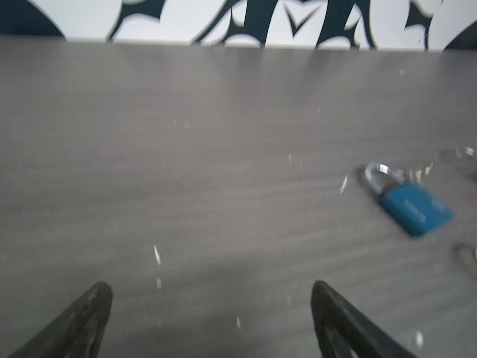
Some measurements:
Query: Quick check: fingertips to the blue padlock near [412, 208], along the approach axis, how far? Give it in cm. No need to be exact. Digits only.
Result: 8
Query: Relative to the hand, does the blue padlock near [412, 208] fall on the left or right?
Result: right
